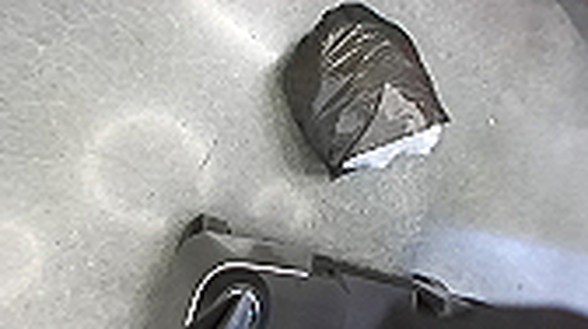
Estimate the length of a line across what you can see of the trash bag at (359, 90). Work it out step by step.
Physical span ≈ 26.4 cm
Opposite edges: (298, 122), (417, 62)
Apparent span = √((417 - 298)² + (122 - 62)²) = 133 px
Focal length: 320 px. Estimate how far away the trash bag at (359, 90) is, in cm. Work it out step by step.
Depth = focal length × physical span / apparent span = 320 × 26.4 / 133 = 63.5 cm
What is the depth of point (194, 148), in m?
0.675
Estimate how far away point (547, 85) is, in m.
1.193
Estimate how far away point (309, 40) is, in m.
0.652
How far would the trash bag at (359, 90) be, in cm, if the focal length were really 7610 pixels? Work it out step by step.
Depth = focal length × physical span / apparent span = 7610 × 26.4 / 133 = 1510.6 cm
